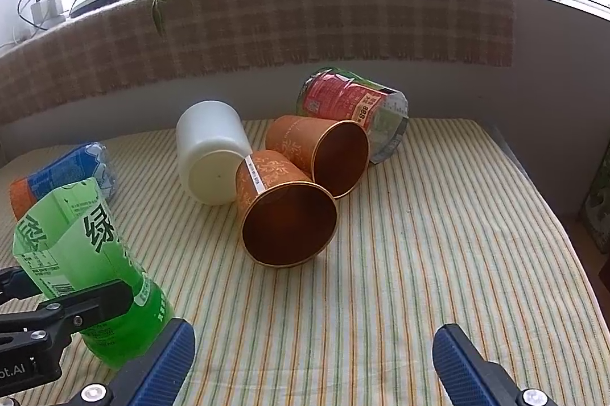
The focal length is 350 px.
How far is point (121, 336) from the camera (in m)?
0.18
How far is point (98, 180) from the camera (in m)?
0.31
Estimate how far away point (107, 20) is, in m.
0.38
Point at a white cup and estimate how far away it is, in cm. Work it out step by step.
Pixel: (211, 140)
Endpoints: (177, 156), (251, 149)
Size in the image = √((251 - 177)² + (156 - 149)²) = 74 px
True size ≈ 6.6 cm
Depth = focal length × true size / size in the image = 350 × 6.6 / 74 = 31.2 cm
